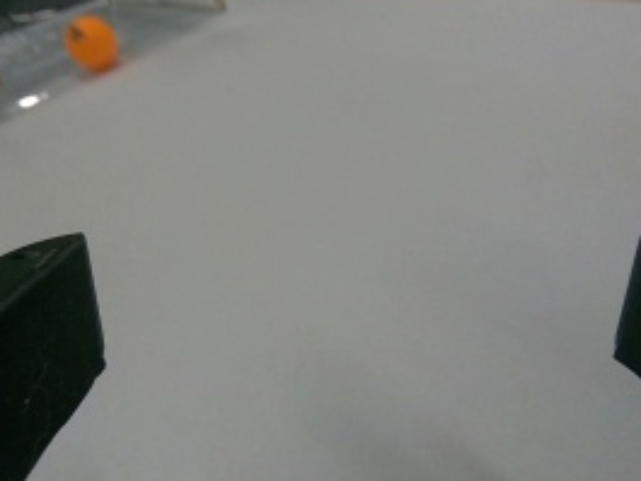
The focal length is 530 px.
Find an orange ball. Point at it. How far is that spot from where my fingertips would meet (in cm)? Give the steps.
Where the fingertips would meet: at (362, 291), depth ≈ 11.2 cm
Orange ball: at (93, 47), depth ≈ 42.8 cm
Forward = object depth - fingertip depth = 42.8 - 11.2 = 31.6 cm
Right of the fingertips ≈ -19.5 cm
Down from the fingertips ≈ -18.2 cm
Total distance = √(forward² + right² + down²) = √(31.6² + (-19.5)² + (-18.2)²) = 41.4 cm
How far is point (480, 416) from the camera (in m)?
0.148
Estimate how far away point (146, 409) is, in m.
0.173
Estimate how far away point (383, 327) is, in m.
0.179
